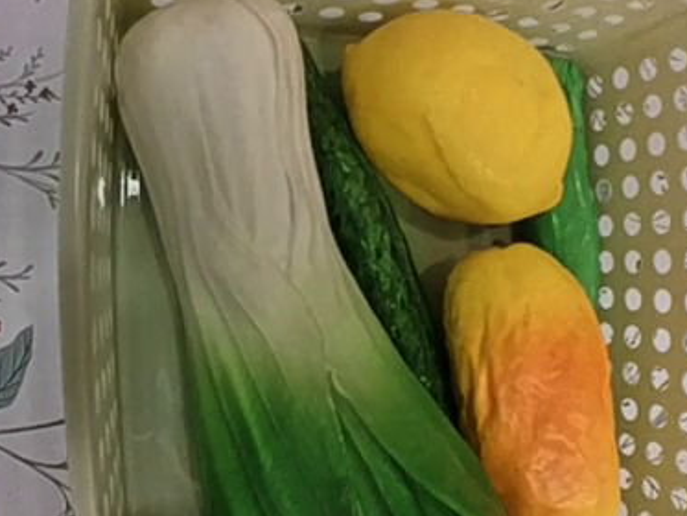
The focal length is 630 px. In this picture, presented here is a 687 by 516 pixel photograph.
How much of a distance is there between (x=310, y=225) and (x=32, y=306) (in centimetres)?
10.2

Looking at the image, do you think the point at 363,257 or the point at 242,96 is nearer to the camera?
the point at 242,96

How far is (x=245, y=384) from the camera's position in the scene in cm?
16.5

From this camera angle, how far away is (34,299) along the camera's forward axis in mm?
197

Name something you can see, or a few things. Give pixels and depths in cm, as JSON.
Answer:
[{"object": "yellow fruit", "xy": [457, 113], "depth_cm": 18.4}, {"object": "bok choy", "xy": [266, 362], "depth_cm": 16.5}, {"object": "cucumber", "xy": [367, 233], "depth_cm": 20.6}, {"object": "orange fruit", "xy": [533, 389], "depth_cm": 19.1}]

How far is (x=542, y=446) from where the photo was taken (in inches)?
7.58

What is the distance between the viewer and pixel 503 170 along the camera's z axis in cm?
19.0

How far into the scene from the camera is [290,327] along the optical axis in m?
0.168

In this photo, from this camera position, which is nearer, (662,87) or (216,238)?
(216,238)

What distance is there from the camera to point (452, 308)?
8.08 inches

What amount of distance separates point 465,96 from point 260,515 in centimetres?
13.6

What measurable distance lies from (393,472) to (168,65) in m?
0.125

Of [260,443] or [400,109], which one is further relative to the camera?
[400,109]

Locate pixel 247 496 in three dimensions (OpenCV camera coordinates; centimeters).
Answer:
(-2.6, 6.8, 16.8)

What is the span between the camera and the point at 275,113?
0.175m

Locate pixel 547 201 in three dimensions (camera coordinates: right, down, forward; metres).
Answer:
(0.069, -0.019, 0.204)

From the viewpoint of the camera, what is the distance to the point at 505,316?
0.193 metres

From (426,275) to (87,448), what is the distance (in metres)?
0.147
